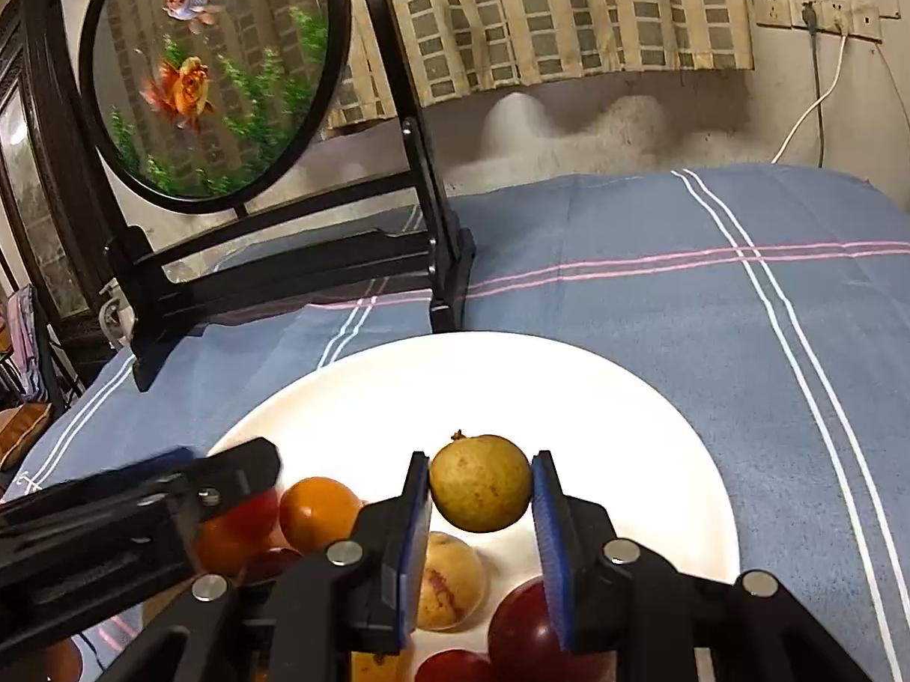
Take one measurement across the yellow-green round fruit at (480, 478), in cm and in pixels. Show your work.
Real span ≈ 2.5 cm
Edges: (474, 532), (486, 434)
Span in pixels = √((486 − 474)² + (532 − 434)²) = 99 px
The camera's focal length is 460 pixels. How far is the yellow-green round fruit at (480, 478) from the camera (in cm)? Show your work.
Depth = focal length × real span ÷ span in pixels = 460 × 2.5 ÷ 99 = 11.6 cm
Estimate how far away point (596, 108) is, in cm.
83.3
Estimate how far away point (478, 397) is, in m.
0.238
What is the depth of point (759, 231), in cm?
30.2
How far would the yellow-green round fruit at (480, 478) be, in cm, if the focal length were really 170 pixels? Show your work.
Depth = focal length × real span ÷ span in pixels = 170 × 2.5 ÷ 99 = 4.3 cm
